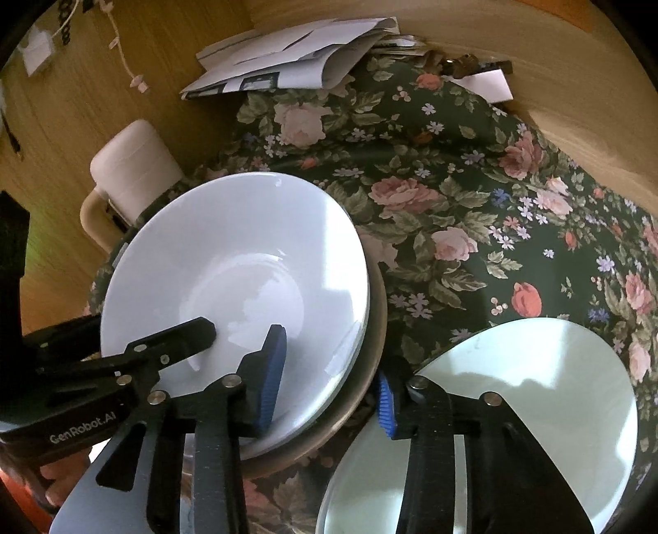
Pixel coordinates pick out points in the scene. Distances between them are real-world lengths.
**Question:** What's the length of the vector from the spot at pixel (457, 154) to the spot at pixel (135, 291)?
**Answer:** Straight line: 30.4cm.

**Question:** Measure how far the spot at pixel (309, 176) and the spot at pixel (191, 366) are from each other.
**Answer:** Close to 20.5cm.

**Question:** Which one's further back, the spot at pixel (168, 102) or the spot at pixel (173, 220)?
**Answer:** Looks like the spot at pixel (168, 102).

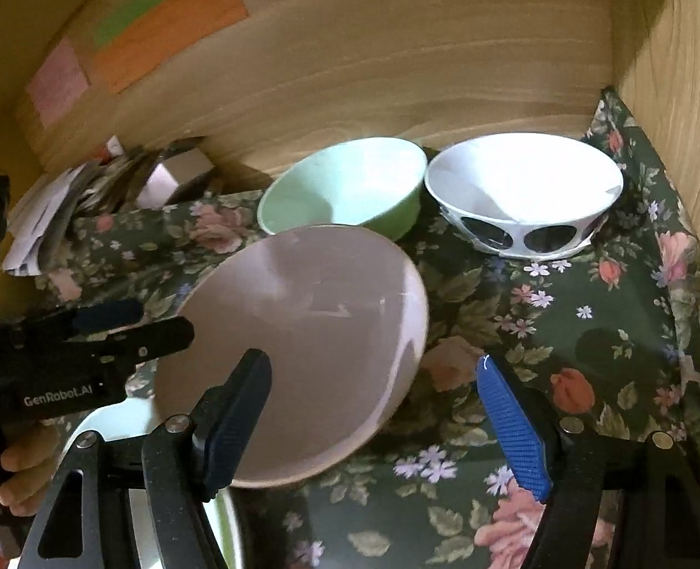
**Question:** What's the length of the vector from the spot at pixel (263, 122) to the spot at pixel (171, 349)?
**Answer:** Straight line: 25.0cm.

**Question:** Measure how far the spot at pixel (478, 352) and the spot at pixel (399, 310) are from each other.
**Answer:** Close to 5.7cm.

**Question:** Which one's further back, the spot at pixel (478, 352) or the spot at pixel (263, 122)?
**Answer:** Looks like the spot at pixel (263, 122).

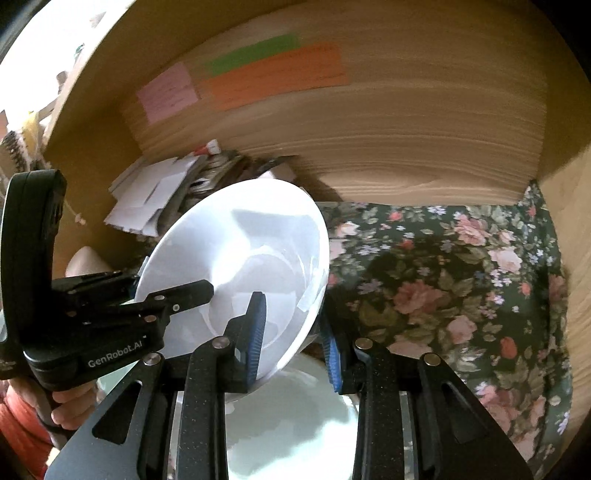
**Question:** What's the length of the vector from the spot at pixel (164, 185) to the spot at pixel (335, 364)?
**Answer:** Straight line: 34.0cm.

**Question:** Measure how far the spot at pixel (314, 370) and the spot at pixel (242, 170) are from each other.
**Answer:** Close to 31.5cm.

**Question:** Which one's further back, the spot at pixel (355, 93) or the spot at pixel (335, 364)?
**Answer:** Looks like the spot at pixel (355, 93).

